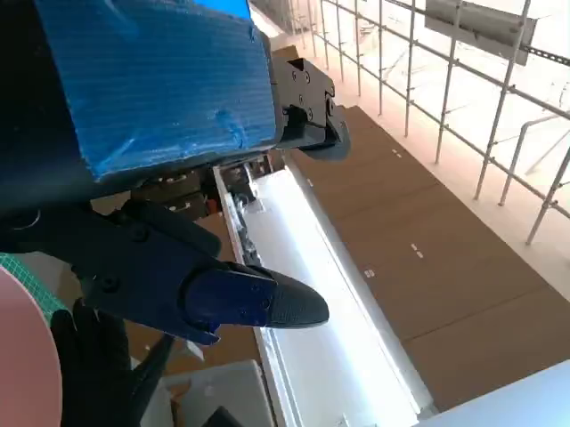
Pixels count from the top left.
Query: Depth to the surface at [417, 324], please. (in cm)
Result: about 222.4 centimetres
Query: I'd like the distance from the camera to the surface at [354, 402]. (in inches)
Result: about 84.2 inches
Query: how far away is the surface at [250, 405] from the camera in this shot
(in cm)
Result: about 165.7 centimetres
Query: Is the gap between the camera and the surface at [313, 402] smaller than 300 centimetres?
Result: yep
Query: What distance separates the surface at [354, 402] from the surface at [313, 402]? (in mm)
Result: about 259 millimetres
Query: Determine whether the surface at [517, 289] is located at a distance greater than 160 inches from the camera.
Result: nope
